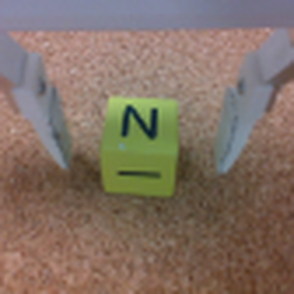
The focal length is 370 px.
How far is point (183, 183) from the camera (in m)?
0.193
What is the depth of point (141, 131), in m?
0.163
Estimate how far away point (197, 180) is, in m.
0.194
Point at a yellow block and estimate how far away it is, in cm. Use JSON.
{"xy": [138, 148], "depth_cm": 15.8}
